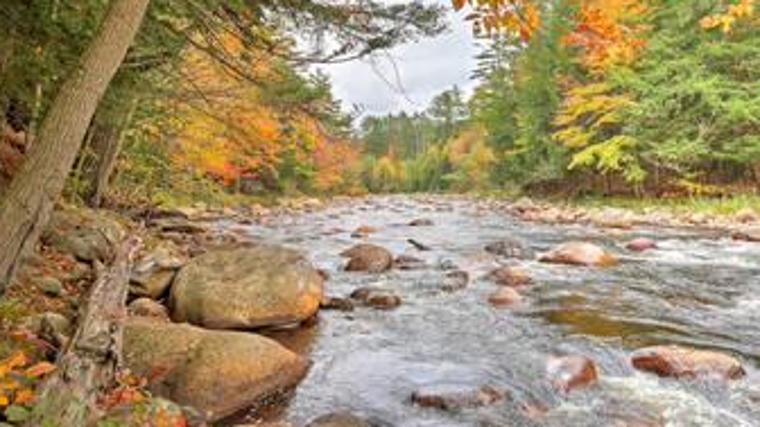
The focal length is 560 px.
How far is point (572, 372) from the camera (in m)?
4.32
